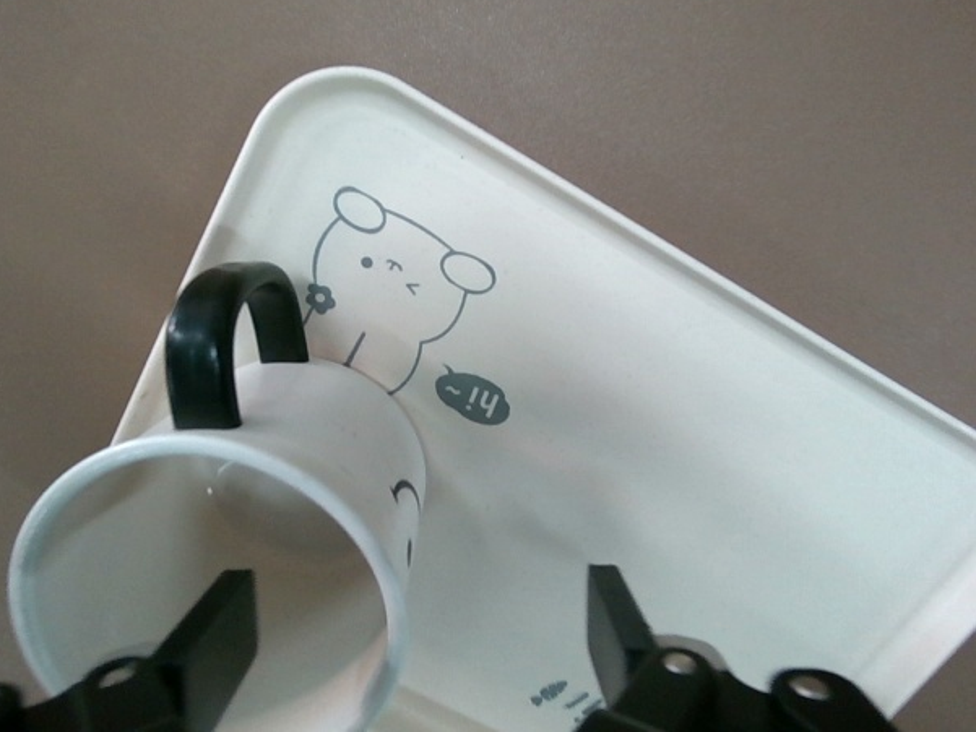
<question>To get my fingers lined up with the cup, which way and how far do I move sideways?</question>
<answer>4.4cm left</answer>
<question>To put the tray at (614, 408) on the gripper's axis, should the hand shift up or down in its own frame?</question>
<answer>up</answer>
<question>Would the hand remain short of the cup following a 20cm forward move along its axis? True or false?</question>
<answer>false</answer>
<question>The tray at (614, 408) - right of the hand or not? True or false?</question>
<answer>true</answer>
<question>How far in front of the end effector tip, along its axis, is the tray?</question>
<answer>approx. 6.1cm</answer>
